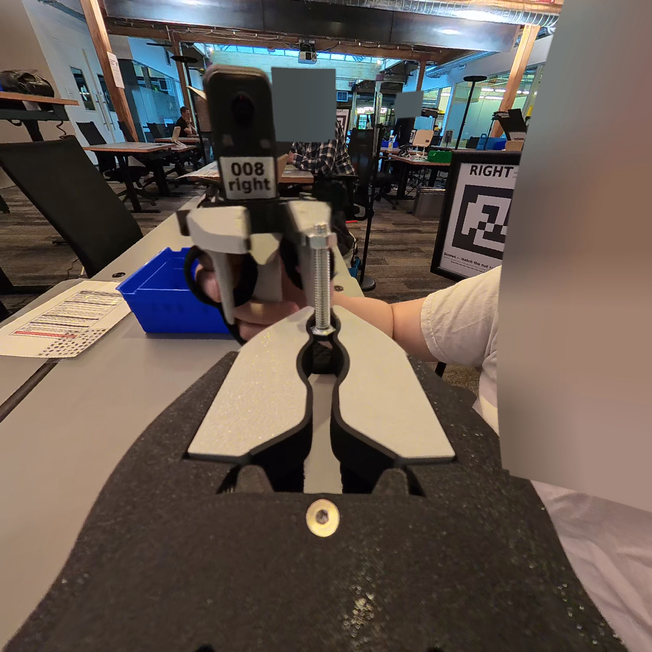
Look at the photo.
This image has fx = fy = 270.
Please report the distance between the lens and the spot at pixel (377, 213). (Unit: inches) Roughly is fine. 168 in.
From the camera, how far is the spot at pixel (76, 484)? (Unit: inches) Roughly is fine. 12 in.
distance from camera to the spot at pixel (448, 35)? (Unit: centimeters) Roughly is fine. 476 cm.
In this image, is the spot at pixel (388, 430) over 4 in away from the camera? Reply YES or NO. NO.
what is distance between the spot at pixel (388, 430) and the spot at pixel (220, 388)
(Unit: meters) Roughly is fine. 0.05 m.
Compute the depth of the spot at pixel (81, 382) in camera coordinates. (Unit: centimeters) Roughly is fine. 43 cm.
